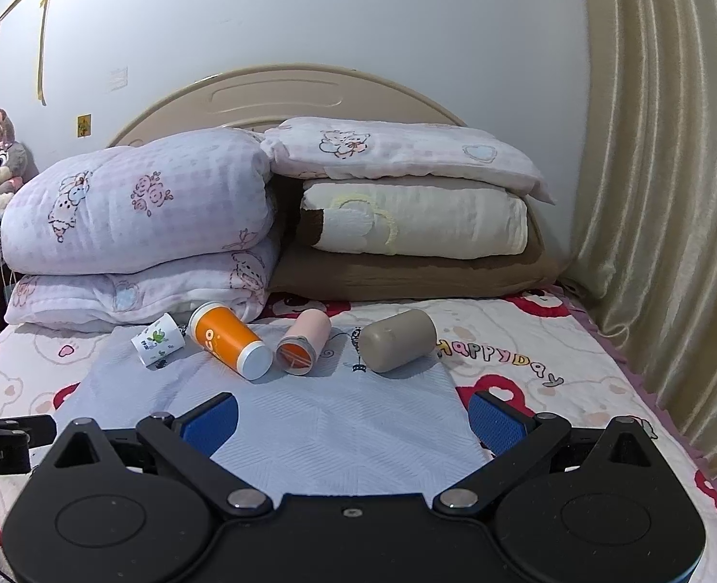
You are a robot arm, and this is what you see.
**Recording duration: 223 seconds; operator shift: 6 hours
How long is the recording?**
The recording is 223 seconds long.

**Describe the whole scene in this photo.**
A black gripper reaches over a bed with a patterned sheet and a pale cloth spread on it. Four cups or cup-like containers lie on the bed, with folded bedding and pillows stacked by the headboard behind them. A long curtain hangs on one side of the room.

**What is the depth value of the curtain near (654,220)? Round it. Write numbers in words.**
seventy-six centimetres

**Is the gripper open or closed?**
The gripper is open, with its two fingers spread apart.

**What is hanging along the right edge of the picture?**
It is a long, shiny beige curtain.

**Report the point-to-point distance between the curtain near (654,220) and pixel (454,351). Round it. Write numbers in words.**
seventy-seven centimetres

